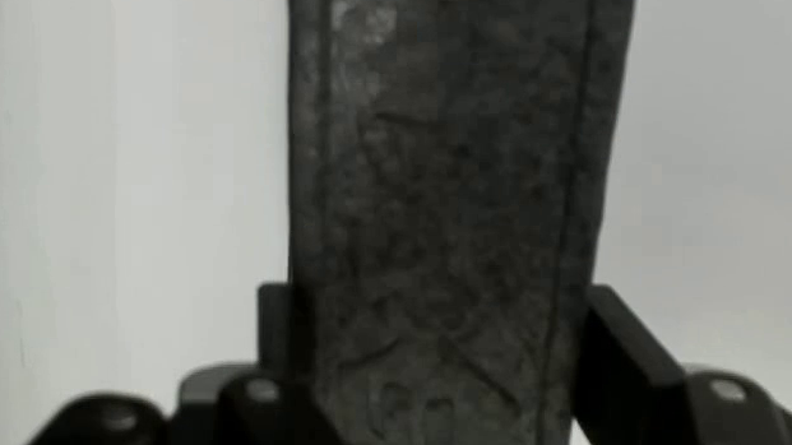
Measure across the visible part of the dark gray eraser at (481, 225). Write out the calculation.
Physical size ≈ 4.7 cm
Edge pixels: (289, 217), (598, 230)
Apparent size = √((598 - 289)² + (230 - 217)²) = 309 px
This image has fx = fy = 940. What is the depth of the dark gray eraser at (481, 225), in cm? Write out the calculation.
Depth = focal length × physical size / apparent size = 940 × 4.7 / 309 = 14.3 cm
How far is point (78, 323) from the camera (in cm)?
57.8
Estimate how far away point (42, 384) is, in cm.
63.9
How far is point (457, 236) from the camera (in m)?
0.145
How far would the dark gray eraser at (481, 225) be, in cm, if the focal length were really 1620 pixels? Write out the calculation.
Depth = focal length × physical size / apparent size = 1620 × 4.7 / 309 = 24.6 cm
